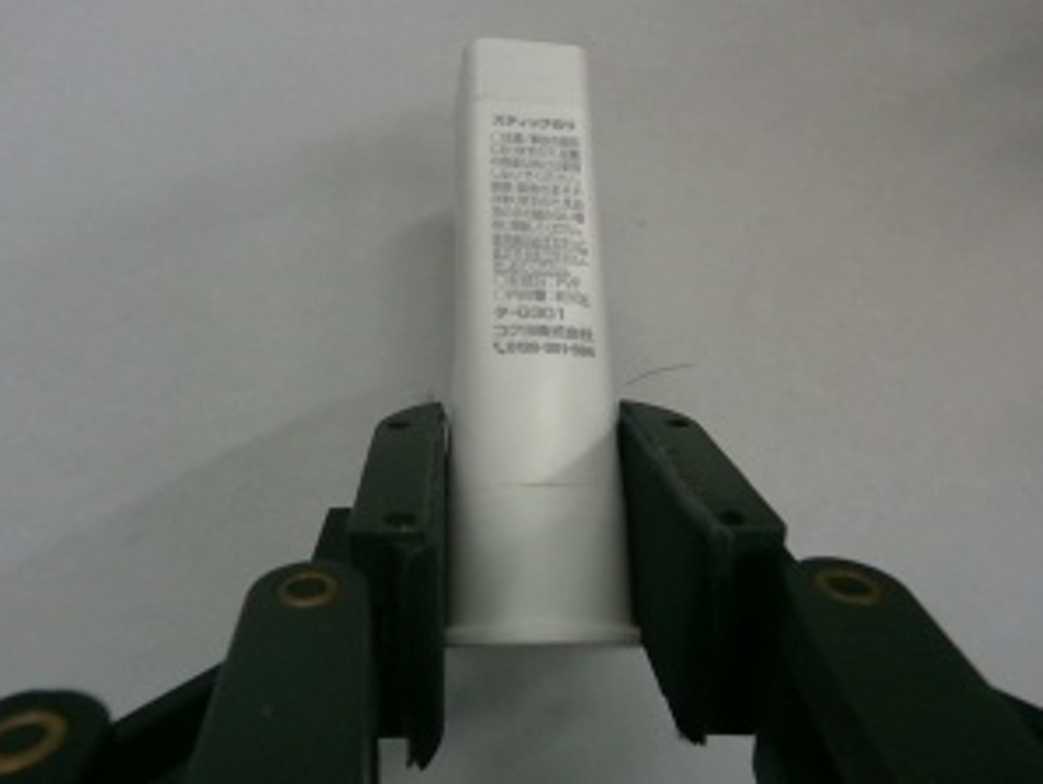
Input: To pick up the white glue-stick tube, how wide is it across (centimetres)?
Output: 1.7 cm.
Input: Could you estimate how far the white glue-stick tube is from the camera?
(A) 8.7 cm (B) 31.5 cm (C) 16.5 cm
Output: (A)
